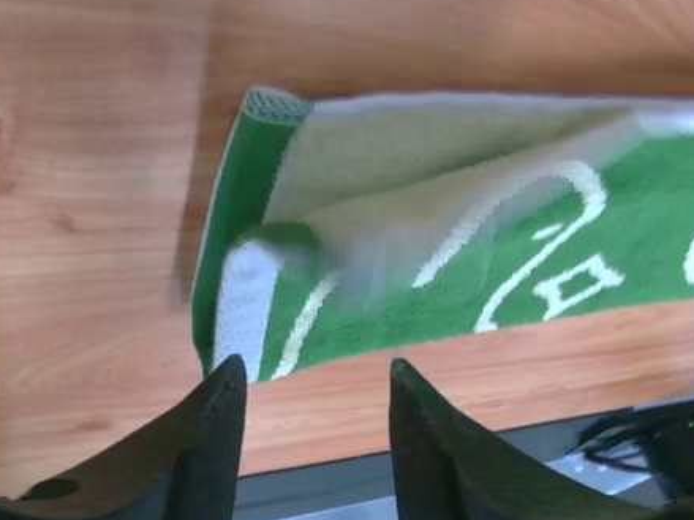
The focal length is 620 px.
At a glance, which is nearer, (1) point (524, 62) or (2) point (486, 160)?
(1) point (524, 62)

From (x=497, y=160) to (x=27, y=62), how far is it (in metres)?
0.13

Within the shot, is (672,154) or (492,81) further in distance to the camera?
(672,154)

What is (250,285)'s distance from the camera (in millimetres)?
173

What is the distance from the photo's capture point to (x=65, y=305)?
0.621ft

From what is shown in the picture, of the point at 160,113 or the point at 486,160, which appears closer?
the point at 160,113

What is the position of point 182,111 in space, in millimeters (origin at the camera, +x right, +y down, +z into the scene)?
(-38, -34, 142)

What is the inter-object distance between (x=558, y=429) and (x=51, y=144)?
0.48 m

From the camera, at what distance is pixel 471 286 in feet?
0.75

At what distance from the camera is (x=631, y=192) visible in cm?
20.6

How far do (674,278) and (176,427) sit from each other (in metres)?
0.26

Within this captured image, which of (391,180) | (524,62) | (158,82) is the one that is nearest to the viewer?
(158,82)

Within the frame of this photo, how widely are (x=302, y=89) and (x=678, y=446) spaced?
0.55 m

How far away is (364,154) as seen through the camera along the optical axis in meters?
0.17

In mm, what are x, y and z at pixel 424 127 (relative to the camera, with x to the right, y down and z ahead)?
(21, -36, 170)

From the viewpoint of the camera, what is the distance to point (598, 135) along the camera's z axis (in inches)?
7.12

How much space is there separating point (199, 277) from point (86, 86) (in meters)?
0.07

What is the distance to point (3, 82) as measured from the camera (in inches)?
4.82

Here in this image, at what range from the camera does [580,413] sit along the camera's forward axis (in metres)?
0.51

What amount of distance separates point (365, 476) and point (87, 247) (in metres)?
0.35

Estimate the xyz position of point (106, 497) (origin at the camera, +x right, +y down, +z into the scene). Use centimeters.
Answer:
(-2.6, 2.6, 6.4)

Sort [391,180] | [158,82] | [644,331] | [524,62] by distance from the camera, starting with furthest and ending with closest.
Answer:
[644,331] > [391,180] > [524,62] > [158,82]

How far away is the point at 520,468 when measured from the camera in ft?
0.27
